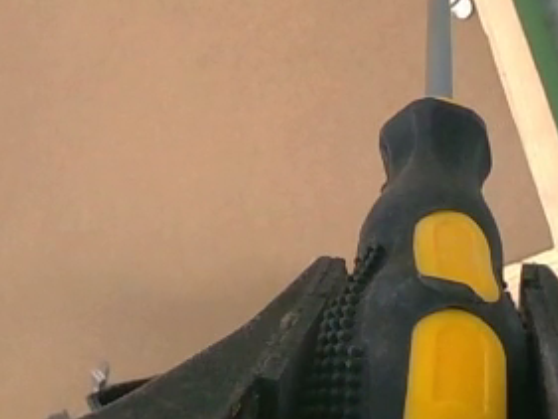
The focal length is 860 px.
Query: Give the depth of the spot at pixel column 453, row 237 relative to the camera. Tell me briefly.
Result: Maybe 118 mm.
Query: For this image, determine the depth of the spot at pixel column 374, row 233. Tell me briefly.
Result: Estimated at 128 mm.
Query: Distance from camera: which is greater, the spot at pixel column 503, row 138 or the spot at pixel column 245, row 44? Tell me briefly.
Result: Looks like the spot at pixel column 245, row 44.
Query: Depth of the spot at pixel column 362, row 364 from the viewer? Tell me briefly.
Result: Approximately 104 mm.
Query: How long would a straight line from the spot at pixel column 225, row 233 to the spot at pixel column 374, row 233 be? Tell me briefly.
Result: 289 mm
